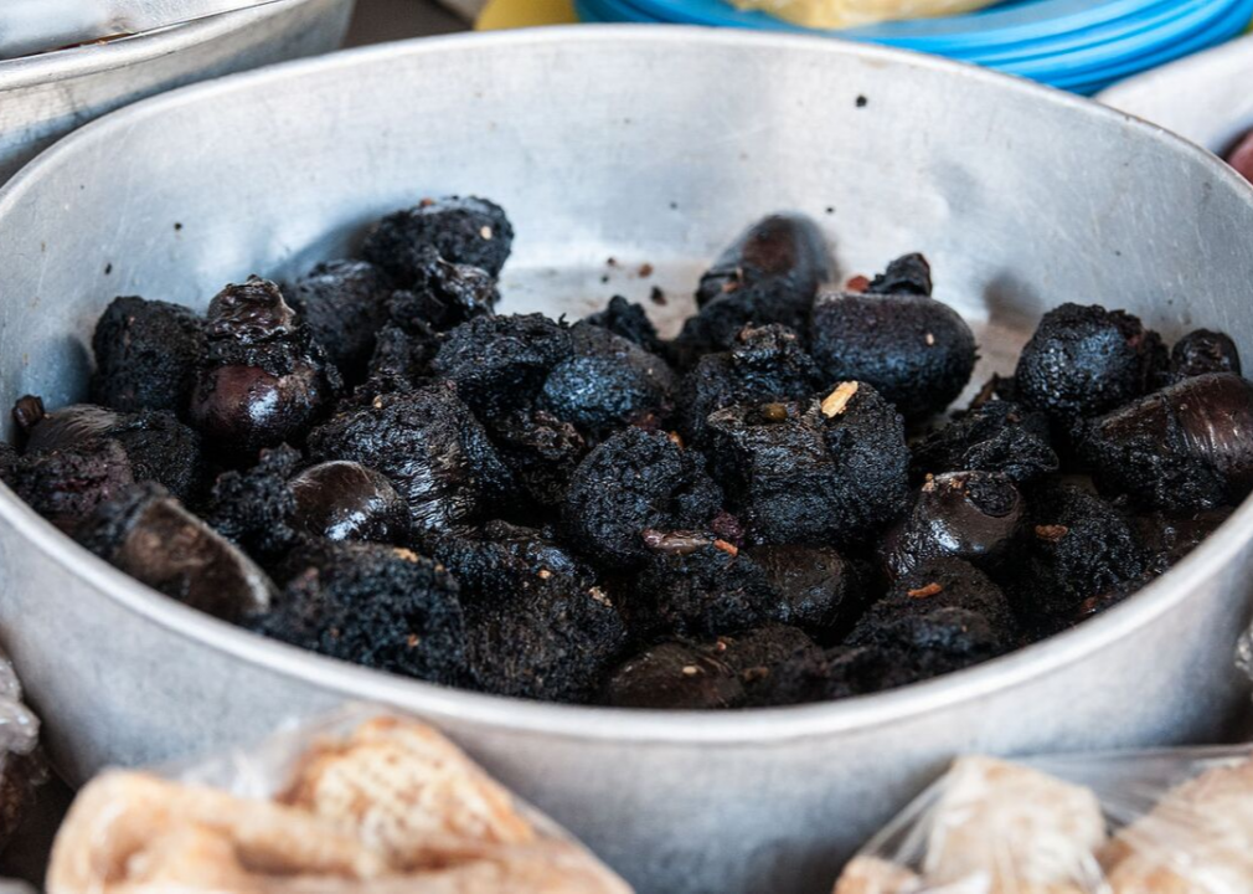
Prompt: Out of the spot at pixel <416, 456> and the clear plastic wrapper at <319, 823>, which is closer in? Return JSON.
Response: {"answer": "clear plastic wrapper at <319, 823>"}

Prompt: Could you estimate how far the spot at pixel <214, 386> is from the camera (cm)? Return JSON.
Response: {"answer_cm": 81.8}

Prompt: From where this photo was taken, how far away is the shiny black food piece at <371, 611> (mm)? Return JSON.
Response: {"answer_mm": 644}

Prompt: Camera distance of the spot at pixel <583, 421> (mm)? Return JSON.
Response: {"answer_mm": 866}

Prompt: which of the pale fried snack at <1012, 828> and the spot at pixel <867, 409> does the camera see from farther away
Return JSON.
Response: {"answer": "spot at pixel <867, 409>"}

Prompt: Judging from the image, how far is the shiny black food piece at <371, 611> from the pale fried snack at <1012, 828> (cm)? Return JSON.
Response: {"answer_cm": 20.5}

